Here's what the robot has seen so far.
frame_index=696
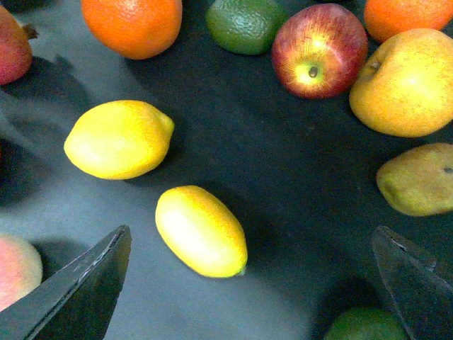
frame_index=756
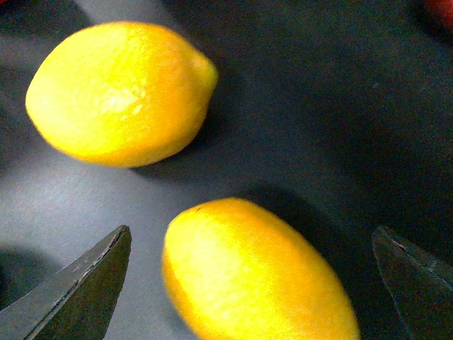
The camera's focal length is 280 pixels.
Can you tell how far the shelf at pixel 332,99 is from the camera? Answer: 15.9 cm
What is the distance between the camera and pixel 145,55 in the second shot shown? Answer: 11.0 cm
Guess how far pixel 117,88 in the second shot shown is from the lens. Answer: 10.7 cm
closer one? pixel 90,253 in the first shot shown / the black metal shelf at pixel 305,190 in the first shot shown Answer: Pixel 90,253 in the first shot shown
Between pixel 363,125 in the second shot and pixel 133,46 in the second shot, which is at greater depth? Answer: Pixel 363,125 in the second shot
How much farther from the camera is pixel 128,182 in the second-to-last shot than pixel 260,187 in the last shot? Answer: 11.4 cm
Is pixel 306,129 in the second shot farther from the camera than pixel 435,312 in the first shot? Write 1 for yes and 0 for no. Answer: 1
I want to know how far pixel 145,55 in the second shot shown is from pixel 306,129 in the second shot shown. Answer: 9.1 cm
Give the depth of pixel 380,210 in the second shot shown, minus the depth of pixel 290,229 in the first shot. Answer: -10.5 cm
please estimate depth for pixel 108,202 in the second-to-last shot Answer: 25.8 cm
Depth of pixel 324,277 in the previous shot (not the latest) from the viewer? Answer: 23.4 cm
